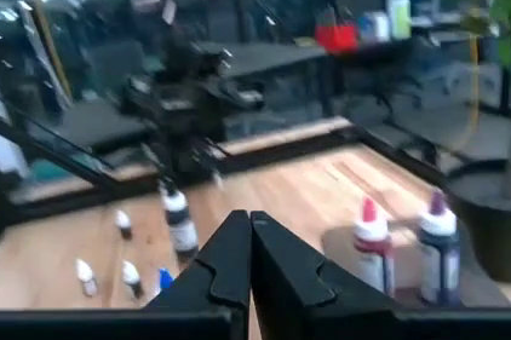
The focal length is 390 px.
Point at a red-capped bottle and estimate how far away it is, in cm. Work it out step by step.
Position in the image: (371, 230)
Opposite edges: (358, 249), (391, 246)
Size in the image = sqrt((391 - 358)**2 + (249 - 246)**2) = 33 px
Real size ~ 3.1 cm
Distance from the camera = focal length * real size / size in the image = 390 * 3.1 / 33 = 36.6 cm
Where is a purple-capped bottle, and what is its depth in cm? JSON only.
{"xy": [438, 235], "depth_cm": 35.8}
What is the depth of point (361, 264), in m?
0.386
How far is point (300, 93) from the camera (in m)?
3.415
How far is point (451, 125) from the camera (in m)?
2.886
